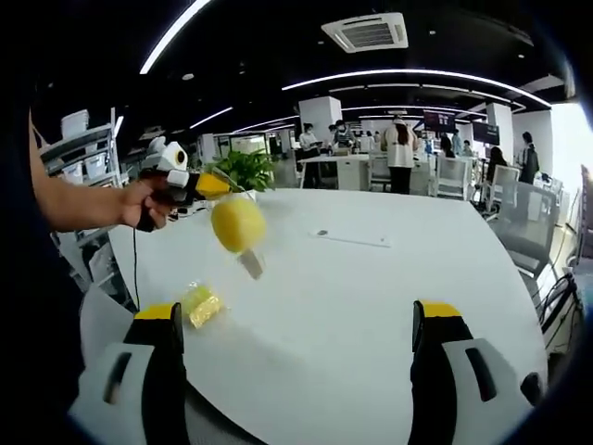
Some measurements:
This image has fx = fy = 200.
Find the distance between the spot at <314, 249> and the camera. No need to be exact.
about 0.6 m
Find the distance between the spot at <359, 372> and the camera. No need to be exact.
about 0.2 m
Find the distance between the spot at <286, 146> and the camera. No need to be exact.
about 6.0 m
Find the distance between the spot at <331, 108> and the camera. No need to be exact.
about 5.0 m
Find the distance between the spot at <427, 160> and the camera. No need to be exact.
about 2.4 m
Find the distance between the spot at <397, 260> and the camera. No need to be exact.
about 0.5 m
